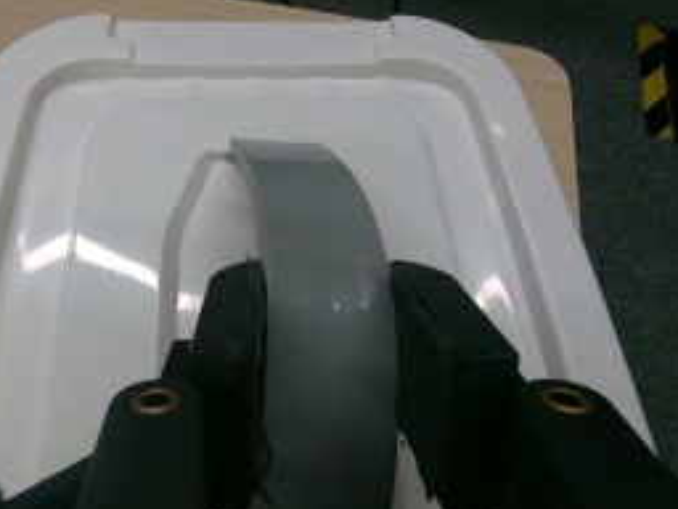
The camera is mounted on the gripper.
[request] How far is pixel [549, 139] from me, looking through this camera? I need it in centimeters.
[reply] Pixel [549, 139] sits about 30.8 centimetres away.
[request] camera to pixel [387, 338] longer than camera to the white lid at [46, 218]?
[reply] nope
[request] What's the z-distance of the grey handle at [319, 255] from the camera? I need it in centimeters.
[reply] I'd estimate 10.9 centimetres.
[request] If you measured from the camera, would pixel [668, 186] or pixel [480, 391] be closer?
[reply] Pretty sure it's pixel [480, 391].
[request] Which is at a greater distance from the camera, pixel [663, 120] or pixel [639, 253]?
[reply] The farther one is pixel [663, 120].
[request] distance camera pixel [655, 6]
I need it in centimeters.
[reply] Pixel [655, 6] sits about 143.9 centimetres away.
